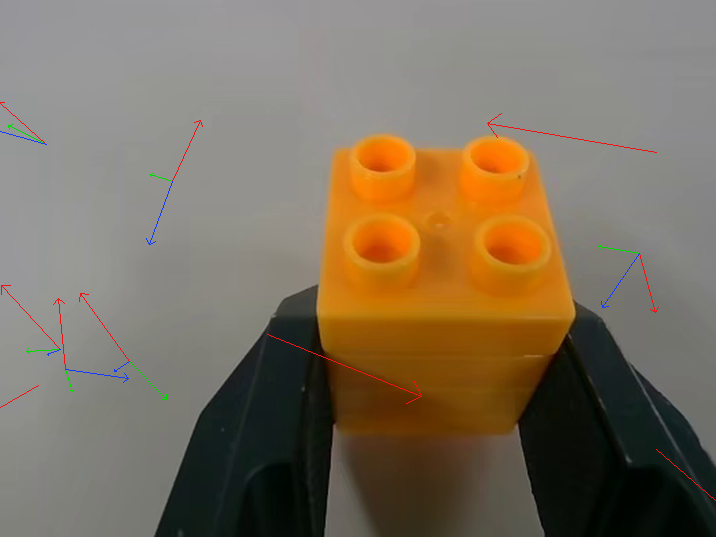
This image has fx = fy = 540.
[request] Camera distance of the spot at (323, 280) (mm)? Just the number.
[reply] 72
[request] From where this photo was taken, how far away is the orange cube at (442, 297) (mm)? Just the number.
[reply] 69
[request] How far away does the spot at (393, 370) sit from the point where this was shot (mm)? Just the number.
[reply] 76
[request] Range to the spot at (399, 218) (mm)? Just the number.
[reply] 72
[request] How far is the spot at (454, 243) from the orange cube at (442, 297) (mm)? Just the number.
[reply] 9
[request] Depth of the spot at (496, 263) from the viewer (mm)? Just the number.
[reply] 66
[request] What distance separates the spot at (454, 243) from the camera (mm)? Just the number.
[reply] 74
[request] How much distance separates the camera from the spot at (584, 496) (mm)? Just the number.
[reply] 63
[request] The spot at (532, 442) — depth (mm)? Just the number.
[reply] 79
